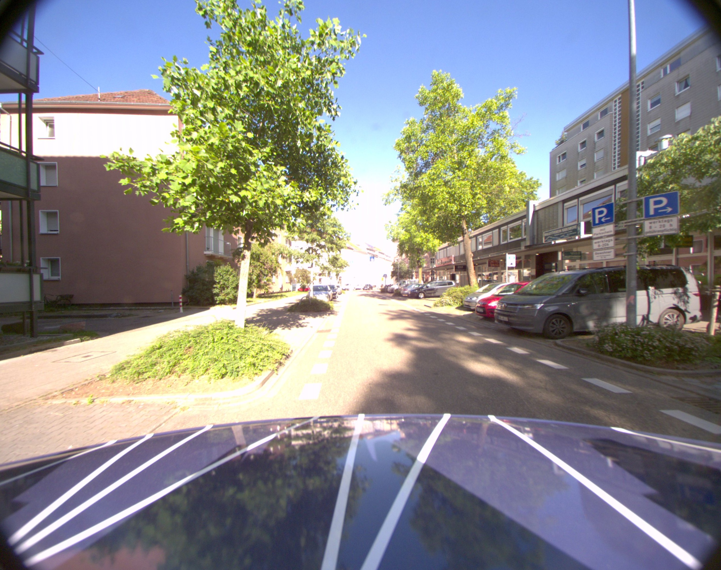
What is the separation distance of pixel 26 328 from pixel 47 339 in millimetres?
1264

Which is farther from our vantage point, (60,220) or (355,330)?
(60,220)

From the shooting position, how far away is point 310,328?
32.3 ft

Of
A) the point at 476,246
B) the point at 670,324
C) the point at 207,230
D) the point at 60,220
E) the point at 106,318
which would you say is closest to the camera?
the point at 207,230

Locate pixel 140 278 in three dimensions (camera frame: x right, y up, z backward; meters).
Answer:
(-13.39, 0.58, -15.28)

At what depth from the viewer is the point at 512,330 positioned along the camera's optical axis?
734 cm

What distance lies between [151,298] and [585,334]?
2058 centimetres

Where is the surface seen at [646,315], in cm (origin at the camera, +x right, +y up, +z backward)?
(756, -73, -672)

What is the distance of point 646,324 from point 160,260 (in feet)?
71.3

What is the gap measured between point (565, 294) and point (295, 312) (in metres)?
11.8

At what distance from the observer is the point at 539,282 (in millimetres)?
8281

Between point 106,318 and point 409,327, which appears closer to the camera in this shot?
point 409,327

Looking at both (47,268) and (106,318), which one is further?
(47,268)

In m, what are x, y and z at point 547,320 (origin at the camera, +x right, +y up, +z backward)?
(4.86, -0.84, -6.62)

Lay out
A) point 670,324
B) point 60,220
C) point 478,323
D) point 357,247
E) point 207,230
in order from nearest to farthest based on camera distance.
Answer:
point 207,230
point 670,324
point 478,323
point 60,220
point 357,247

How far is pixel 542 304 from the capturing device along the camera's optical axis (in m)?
6.76

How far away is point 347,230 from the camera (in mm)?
15947

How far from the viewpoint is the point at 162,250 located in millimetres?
15310

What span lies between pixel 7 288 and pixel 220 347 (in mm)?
5993

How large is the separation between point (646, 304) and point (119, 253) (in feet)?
78.1

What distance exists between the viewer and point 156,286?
15351 millimetres

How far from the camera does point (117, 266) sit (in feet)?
50.0

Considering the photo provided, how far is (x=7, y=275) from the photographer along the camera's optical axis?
5987 millimetres
